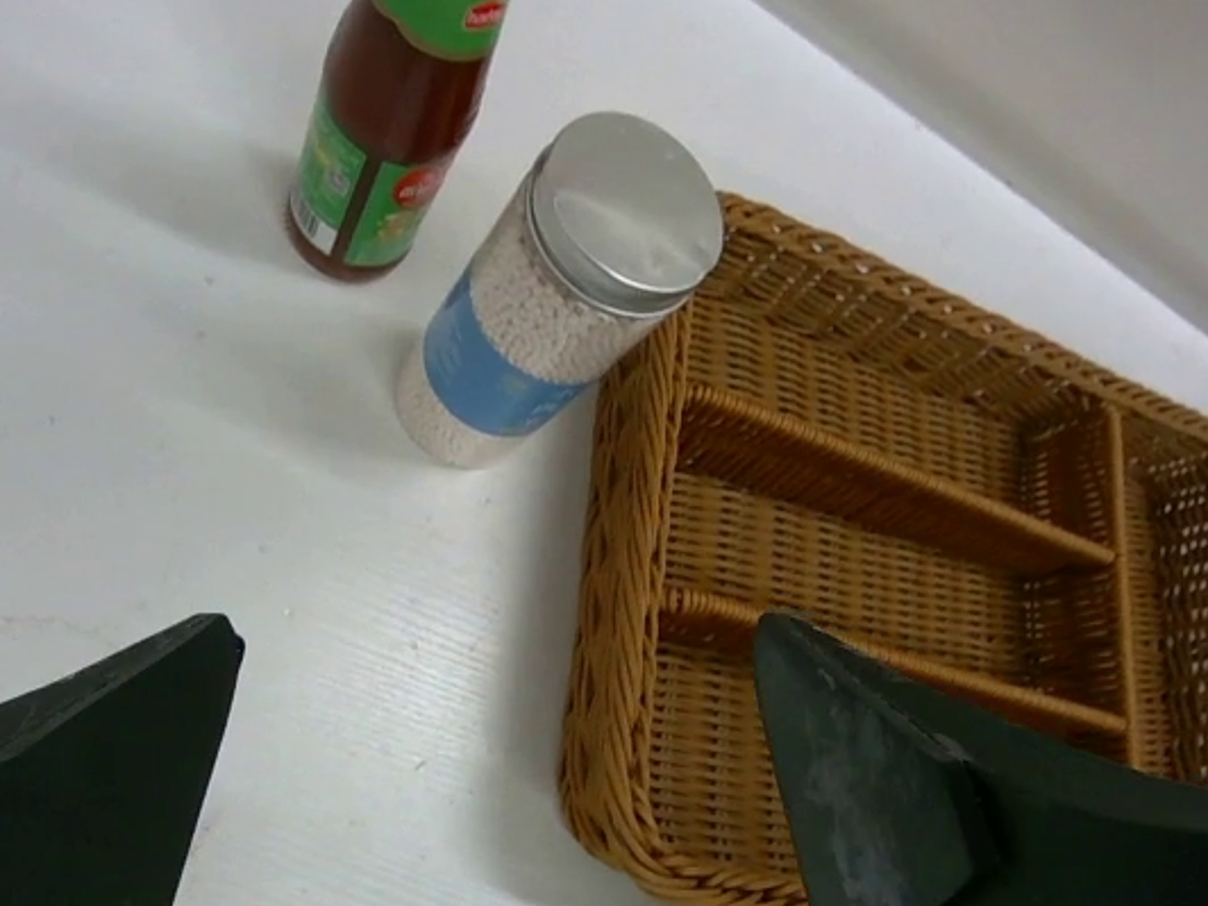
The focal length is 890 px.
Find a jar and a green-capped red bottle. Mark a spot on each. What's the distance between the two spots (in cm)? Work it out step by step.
Jar: at (609, 235), depth ≈ 23.9 cm
Green-capped red bottle: at (412, 46), depth ≈ 25.6 cm
Gap in the image plane ≈ 8.3 cm
Depth gap = 25.6 − 23.9 = 1.7 cm
Total distance = √(gap in the image plane² + depth gap²) = √(8.3² + 1.7²) = 8.5 cm
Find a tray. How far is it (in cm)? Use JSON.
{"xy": [841, 446], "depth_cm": 37.3}
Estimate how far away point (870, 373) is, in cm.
46.9
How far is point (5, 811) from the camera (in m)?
0.087
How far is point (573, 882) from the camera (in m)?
0.346
